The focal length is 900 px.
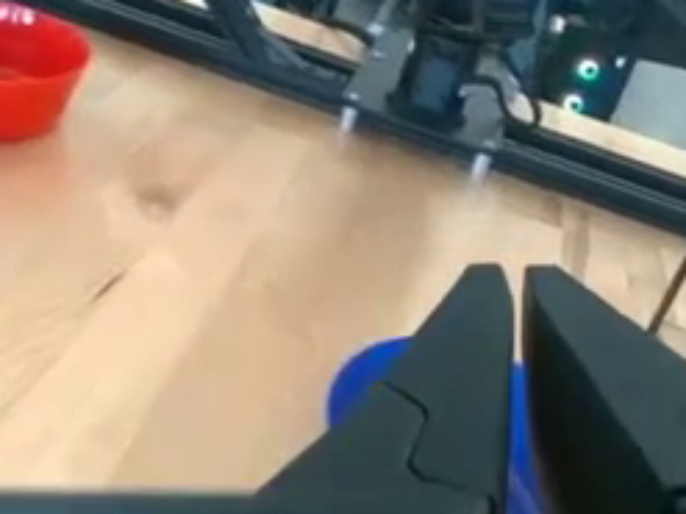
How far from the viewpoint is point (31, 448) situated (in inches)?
17.47

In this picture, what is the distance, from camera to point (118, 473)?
44.4cm

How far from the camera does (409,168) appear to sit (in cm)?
83.4

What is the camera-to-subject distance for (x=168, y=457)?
46.1 centimetres

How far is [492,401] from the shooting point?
0.232 feet

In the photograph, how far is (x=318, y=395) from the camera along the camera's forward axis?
1.739ft

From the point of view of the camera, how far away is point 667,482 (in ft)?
0.19

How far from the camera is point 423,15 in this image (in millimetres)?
656

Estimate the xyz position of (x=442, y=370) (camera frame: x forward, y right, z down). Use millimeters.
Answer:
(76, 9, 9)

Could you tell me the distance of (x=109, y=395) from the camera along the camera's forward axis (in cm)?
48.9

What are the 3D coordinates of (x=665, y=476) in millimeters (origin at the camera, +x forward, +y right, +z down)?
(60, 22, 15)
